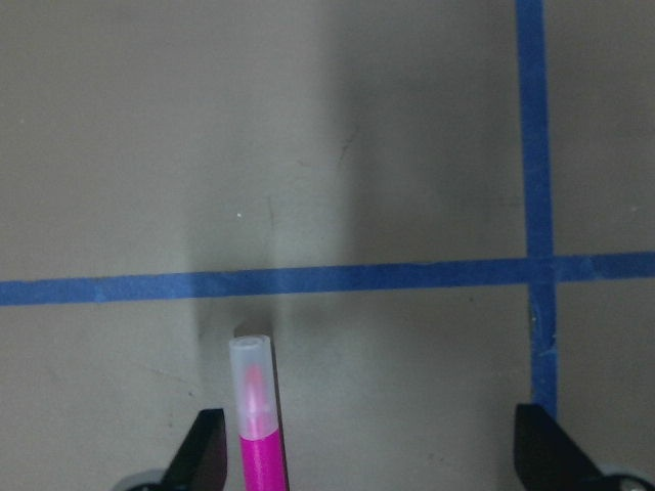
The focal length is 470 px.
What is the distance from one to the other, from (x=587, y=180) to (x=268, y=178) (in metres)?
0.119

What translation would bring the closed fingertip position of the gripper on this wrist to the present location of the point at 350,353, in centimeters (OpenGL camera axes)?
(-0.4, 1.6, -2.6)

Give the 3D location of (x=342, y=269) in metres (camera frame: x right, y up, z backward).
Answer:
(0.005, -0.009, -0.183)

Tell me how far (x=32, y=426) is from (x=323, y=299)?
0.132 meters

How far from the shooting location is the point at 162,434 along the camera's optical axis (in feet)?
0.633

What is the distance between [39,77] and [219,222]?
88 mm

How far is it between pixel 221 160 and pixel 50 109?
0.068m

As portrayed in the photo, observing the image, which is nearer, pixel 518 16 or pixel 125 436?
pixel 518 16

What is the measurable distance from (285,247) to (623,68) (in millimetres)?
141

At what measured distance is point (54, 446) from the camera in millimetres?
195

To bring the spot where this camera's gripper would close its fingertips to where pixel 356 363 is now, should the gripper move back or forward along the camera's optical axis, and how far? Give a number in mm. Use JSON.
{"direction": "forward", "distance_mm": 26}

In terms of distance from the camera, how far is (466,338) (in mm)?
184

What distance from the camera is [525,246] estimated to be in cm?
18.0

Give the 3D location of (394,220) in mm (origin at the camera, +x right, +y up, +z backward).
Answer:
(24, 10, -181)

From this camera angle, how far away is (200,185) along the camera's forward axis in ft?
0.597

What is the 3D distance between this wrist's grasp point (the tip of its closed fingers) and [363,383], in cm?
2.7

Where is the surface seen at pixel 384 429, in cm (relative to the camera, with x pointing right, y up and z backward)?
(2.2, -7.2, -18.9)

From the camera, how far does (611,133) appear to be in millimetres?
175

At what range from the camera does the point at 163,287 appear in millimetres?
186

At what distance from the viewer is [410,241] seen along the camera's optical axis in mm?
181

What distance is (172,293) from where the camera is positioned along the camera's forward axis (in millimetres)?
187

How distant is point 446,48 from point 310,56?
5.0 centimetres

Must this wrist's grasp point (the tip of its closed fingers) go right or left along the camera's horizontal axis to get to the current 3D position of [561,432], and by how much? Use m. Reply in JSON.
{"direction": "right", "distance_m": 0.049}
